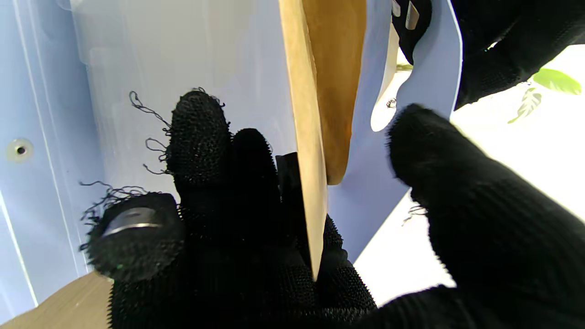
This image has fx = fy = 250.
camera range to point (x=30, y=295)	15.2 centimeters.
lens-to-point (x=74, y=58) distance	13.8 centimeters.
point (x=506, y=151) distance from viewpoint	47.4 centimeters.
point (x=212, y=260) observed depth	8.1 centimeters.
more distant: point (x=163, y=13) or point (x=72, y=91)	Point (x=163, y=13).
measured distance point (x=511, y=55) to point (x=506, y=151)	47.8 centimeters.
